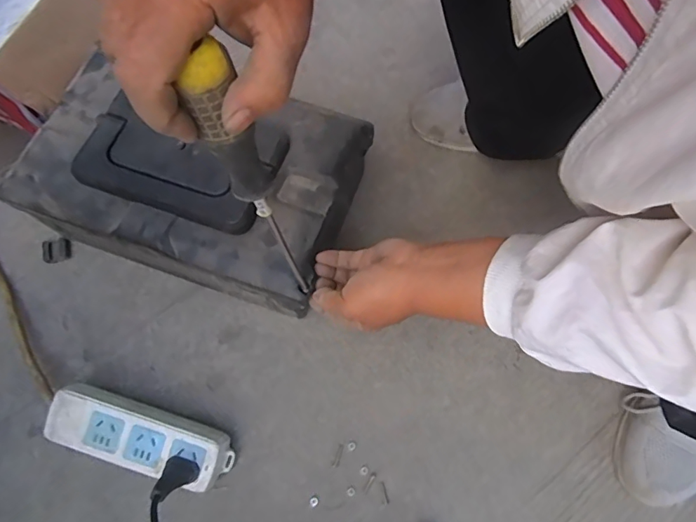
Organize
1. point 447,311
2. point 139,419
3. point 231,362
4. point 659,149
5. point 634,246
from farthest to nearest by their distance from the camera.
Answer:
point 231,362
point 139,419
point 447,311
point 634,246
point 659,149

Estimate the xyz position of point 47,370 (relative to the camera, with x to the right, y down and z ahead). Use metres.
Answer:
(-0.322, 0.118, 0.517)

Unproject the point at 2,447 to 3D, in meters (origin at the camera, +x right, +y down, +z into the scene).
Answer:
(-0.355, 0.192, 0.499)

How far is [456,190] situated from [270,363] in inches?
11.95

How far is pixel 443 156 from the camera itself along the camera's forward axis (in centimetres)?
59.1

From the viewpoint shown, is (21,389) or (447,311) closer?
(447,311)

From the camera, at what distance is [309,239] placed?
0.440m

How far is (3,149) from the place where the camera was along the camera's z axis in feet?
2.006

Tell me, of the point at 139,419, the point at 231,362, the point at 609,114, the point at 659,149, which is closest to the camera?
the point at 659,149

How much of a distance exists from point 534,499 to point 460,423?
0.336 ft

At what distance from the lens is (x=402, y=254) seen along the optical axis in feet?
1.236

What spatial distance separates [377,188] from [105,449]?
0.402 meters

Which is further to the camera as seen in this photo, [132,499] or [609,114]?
[132,499]

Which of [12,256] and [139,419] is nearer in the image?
[139,419]

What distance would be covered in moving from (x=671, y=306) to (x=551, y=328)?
2.45 inches

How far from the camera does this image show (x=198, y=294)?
21.17 inches

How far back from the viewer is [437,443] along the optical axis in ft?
1.585

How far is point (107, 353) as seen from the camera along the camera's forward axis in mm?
524

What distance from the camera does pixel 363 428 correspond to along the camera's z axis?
48.9cm

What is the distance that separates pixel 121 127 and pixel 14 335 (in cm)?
25.7

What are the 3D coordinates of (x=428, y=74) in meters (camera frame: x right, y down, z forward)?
(0.109, -0.251, 0.617)

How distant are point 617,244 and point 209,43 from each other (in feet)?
0.759

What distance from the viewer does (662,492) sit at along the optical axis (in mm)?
432
